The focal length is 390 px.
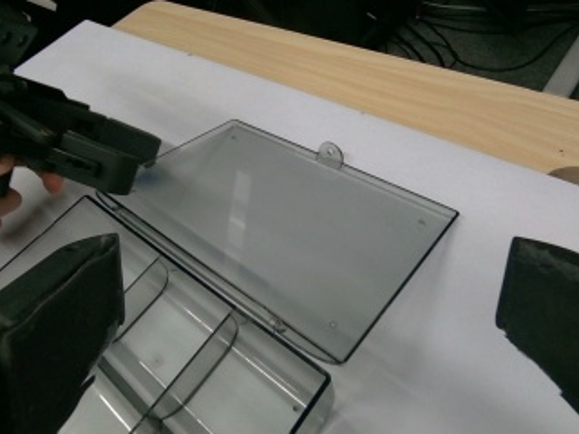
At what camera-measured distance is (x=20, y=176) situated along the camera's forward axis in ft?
1.087

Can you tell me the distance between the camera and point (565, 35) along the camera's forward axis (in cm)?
128.9

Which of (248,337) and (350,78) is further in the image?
(350,78)

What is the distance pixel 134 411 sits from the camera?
0.645 ft

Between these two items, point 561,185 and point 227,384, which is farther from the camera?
point 561,185

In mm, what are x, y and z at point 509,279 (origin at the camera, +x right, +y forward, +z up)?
(45, 83, -13)

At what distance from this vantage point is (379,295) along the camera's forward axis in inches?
8.39

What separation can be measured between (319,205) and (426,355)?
0.353ft

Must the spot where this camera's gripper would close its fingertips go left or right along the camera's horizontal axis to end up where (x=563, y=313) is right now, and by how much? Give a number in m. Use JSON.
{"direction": "right", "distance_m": 0.046}

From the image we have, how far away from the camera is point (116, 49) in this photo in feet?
1.407

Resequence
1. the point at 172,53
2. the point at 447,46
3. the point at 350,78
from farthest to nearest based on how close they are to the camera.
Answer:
1. the point at 447,46
2. the point at 172,53
3. the point at 350,78

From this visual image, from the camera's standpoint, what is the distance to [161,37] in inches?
18.36

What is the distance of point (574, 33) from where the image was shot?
1284mm

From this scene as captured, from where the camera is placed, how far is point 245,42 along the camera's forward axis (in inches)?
16.70

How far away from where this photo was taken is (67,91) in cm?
39.7

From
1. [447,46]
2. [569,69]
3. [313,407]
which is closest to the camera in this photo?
[313,407]

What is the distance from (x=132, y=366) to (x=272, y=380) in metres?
0.079

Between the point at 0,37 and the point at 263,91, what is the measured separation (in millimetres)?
186

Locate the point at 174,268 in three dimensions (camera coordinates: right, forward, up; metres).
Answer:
(-0.069, 0.234, -0.031)

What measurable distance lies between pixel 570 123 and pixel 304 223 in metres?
0.204

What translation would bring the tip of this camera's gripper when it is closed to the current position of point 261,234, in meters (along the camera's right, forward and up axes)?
(-0.021, 0.137, -0.004)

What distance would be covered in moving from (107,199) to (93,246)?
170 millimetres

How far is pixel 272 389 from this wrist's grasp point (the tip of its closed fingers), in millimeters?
113

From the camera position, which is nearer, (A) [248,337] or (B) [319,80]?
(A) [248,337]

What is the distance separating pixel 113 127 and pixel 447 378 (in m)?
0.251

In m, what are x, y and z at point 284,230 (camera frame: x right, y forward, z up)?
(-0.003, 0.248, -0.009)

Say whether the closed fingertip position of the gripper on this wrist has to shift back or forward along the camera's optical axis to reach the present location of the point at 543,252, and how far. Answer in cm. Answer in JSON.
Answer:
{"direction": "back", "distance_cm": 3.7}
